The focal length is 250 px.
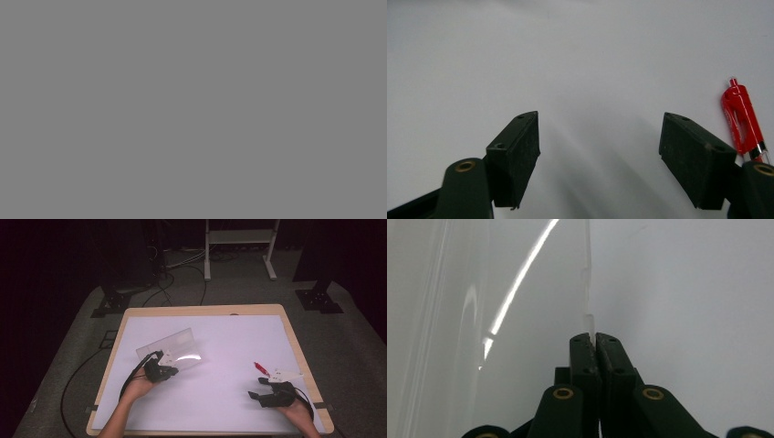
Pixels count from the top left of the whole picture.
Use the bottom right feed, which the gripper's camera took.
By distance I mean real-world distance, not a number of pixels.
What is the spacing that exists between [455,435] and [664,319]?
0.155 meters

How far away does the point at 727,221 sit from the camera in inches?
6.91

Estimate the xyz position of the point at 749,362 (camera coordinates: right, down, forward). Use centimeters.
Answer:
(9.4, 1.9, 14.0)

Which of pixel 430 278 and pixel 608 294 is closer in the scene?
pixel 608 294

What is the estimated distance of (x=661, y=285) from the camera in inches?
6.48

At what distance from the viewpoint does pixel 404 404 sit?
0.169 m

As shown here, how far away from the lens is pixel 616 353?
0.089m

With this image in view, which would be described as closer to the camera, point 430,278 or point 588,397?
point 588,397

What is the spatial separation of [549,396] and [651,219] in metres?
0.164

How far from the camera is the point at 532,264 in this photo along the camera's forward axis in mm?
190

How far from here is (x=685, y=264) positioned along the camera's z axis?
0.168 meters

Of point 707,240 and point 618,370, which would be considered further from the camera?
point 707,240

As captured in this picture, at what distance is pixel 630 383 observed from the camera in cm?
7.6

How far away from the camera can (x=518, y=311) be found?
0.179 metres

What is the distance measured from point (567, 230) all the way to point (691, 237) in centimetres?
9.0

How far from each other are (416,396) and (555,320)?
0.115 meters

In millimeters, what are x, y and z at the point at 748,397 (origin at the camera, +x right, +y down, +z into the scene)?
(90, 37, 133)
